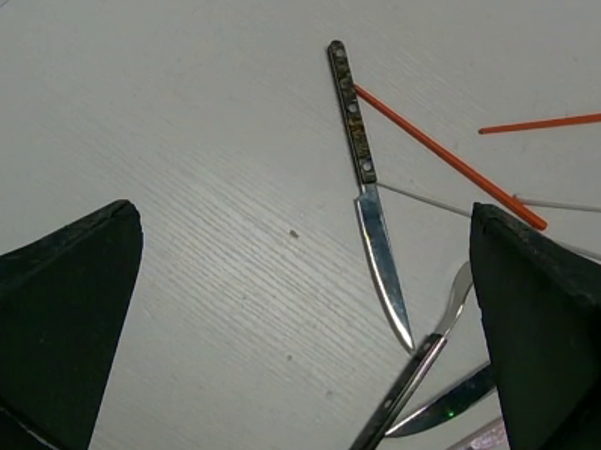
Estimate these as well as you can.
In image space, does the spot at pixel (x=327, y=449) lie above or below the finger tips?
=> Below.
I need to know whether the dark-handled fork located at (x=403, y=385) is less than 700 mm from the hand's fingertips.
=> Yes.
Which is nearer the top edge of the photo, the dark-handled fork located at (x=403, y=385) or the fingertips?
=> The fingertips.
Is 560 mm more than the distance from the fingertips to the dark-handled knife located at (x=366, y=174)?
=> Yes.
